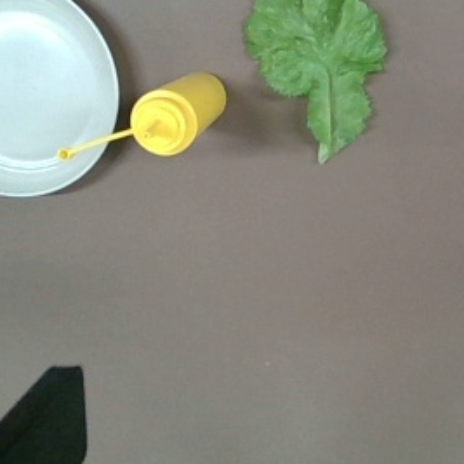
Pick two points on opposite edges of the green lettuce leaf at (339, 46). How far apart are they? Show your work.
Real span ≈ 10.8 cm
Edge pixels: (275, 89), (378, 21)
Span in the image = √((378 - 275)² + (89 - 21)²) = 123 px
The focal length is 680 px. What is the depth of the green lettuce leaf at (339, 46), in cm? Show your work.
Distance from the camera = focal length · real span / span in the image = 680 · 10.8 / 123 = 59.7 cm
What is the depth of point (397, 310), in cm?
65.4
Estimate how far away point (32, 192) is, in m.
0.616
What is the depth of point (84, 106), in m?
0.616
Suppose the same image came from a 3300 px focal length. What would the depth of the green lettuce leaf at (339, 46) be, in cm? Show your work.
Distance from the camera = focal length · real span / span in the image = 3300 · 10.8 / 123 = 289.8 cm
